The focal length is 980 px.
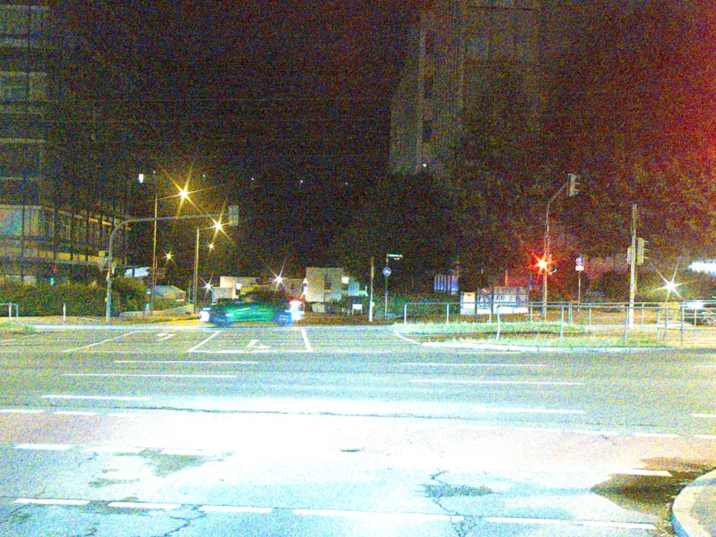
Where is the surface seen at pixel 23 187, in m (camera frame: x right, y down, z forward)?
(-20.24, -4.65, 59.21)

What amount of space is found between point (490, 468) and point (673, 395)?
7.54 meters

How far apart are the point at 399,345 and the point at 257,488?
18721mm

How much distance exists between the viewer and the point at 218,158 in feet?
103

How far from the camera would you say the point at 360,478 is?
8.18m

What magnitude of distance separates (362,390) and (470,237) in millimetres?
41243

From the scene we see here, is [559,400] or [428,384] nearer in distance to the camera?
[559,400]

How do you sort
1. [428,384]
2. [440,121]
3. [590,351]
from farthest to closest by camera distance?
[440,121]
[590,351]
[428,384]

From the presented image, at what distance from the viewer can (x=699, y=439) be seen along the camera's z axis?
11.1 metres

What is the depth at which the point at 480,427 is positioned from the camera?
37.6 ft

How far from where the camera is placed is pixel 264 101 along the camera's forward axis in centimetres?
2782

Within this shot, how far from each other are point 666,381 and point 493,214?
115 feet

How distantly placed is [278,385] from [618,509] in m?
8.99

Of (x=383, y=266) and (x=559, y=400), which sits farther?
(x=383, y=266)

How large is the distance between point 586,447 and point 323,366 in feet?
31.8

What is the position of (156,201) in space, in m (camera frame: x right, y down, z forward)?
(-13.98, -4.42, 67.98)

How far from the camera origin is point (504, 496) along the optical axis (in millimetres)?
7625

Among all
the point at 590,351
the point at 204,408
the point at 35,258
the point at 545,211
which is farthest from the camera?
the point at 35,258

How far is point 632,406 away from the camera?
13.9 meters

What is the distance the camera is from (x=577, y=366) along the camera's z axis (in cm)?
1967

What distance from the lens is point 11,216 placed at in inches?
2324

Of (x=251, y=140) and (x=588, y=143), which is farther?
(x=588, y=143)

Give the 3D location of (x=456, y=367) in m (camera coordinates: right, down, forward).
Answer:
(1.95, 1.87, 19.35)
